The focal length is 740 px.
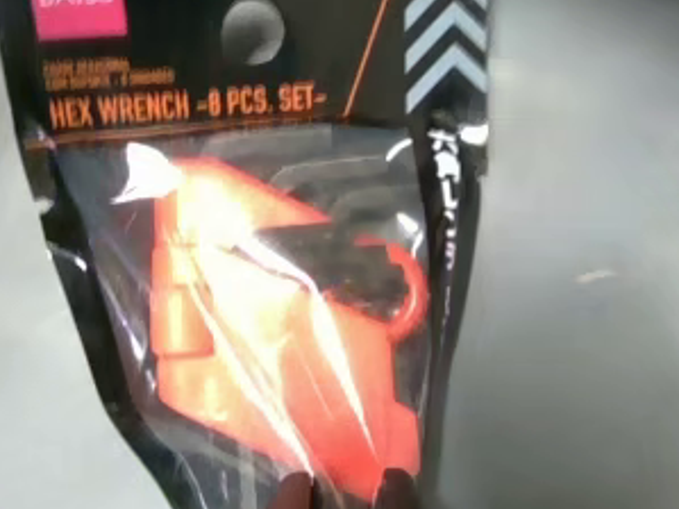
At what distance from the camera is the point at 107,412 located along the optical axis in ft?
0.413

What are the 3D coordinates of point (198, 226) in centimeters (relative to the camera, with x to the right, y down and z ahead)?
(-2.4, -0.5, 12.4)

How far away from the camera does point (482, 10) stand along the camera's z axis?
13.1 centimetres

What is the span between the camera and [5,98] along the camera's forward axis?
0.135 metres

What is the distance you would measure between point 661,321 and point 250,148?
0.078 metres

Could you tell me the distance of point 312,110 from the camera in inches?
5.08

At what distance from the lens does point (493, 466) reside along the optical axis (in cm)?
12.5

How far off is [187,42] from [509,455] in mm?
90

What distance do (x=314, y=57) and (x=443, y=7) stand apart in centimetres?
2.5

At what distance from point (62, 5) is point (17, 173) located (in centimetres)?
3.1

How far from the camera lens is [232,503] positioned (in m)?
0.119

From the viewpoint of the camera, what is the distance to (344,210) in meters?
0.125

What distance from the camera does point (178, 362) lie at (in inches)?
4.81

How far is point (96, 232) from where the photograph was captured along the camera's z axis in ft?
0.417

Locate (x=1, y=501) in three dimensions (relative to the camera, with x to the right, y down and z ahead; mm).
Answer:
(-57, 41, 125)

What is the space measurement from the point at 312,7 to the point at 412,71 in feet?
0.068

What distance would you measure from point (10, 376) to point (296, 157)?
0.204 ft

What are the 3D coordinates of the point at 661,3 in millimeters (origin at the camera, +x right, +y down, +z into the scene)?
(56, -43, 125)
